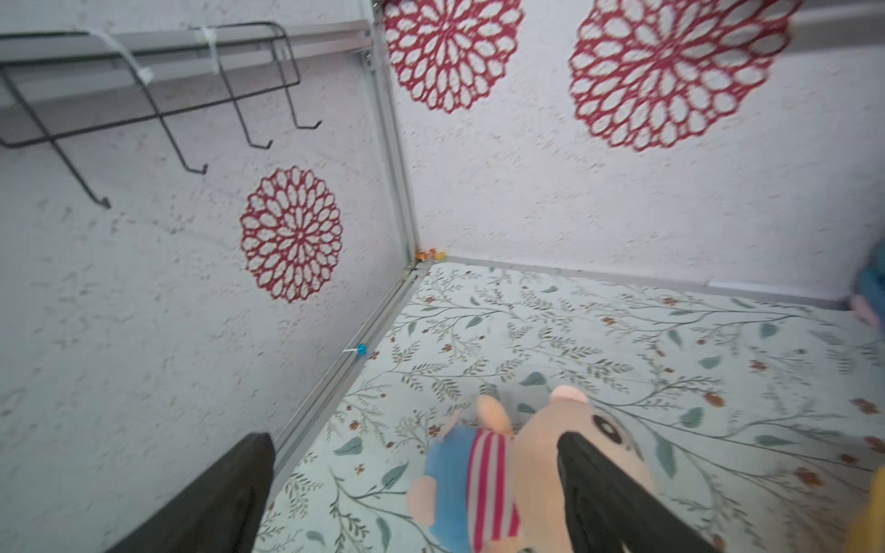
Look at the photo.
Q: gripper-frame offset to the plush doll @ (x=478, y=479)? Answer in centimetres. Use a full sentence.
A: You'd move 4.2 centimetres to the right, 14.0 centimetres down and 7.6 centimetres forward.
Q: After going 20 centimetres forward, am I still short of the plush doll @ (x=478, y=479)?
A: no
